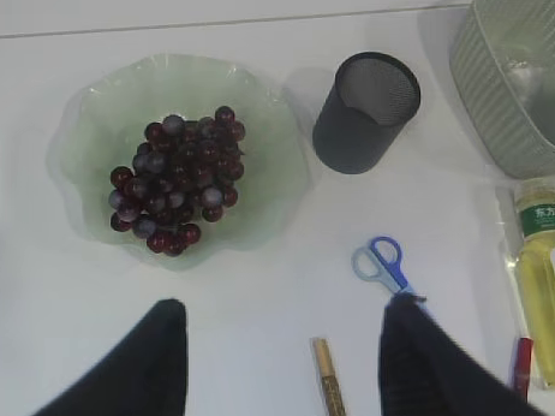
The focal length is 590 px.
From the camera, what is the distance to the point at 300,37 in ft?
2.251

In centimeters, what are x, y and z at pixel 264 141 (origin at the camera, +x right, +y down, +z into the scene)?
(-1.3, -6.7, 59.0)

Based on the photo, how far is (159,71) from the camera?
0.579 meters

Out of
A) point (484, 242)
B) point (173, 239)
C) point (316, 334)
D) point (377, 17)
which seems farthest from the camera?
point (377, 17)

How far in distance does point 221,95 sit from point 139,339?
520 millimetres

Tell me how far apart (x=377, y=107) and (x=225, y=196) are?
193mm

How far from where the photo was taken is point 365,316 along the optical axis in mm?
570

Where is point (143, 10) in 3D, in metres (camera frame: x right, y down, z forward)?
(-0.152, -0.224, 0.663)

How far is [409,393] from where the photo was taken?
10.1cm

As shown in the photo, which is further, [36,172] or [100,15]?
[100,15]

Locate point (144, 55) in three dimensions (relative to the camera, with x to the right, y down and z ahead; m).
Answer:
(-0.145, -0.166, 0.638)

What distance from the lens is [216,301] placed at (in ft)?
1.805

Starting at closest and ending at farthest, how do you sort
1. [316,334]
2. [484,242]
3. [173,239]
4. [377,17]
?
[173,239] < [316,334] < [484,242] < [377,17]

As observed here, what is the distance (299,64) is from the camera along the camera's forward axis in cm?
67.2

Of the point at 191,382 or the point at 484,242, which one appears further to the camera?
the point at 484,242

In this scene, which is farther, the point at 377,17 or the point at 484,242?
the point at 377,17

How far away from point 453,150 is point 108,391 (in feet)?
2.054

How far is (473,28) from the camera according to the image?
63.2 cm

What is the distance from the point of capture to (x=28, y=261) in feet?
1.754

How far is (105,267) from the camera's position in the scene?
544 mm

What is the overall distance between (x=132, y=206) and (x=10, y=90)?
0.222 meters

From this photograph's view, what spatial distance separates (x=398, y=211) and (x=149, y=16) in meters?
0.352

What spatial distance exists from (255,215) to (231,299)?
0.081 meters
